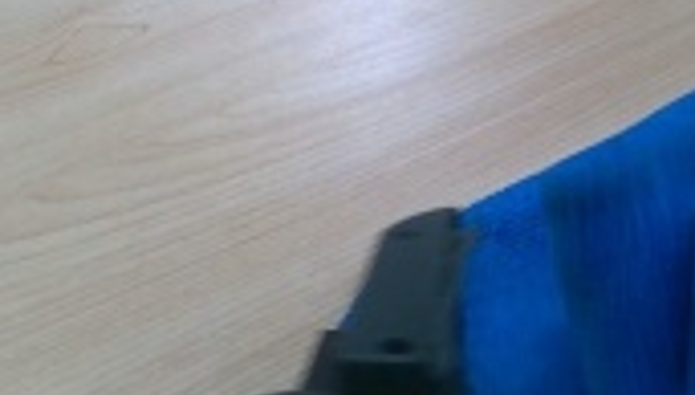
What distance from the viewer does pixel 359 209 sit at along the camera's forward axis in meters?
0.234

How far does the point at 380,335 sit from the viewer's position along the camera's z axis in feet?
0.254

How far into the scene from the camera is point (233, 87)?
0.269 metres

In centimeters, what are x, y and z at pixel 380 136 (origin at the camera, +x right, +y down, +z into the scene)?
(1.0, -1.7, 25.3)

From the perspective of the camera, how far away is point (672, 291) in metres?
0.096

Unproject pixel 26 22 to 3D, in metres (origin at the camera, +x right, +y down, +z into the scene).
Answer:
(-0.098, -0.054, 0.296)

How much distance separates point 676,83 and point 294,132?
0.117m

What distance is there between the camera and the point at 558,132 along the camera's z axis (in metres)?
0.250

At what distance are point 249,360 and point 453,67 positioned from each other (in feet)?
0.380

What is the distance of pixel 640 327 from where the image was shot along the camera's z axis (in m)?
0.096

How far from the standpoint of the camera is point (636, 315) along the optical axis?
9.6cm

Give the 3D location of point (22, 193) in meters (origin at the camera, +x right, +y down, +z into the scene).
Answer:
(-0.082, -0.001, 0.244)

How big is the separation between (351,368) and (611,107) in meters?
0.201

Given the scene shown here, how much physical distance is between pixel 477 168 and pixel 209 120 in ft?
0.255

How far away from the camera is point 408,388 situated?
73 mm

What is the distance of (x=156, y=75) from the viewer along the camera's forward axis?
27.6cm
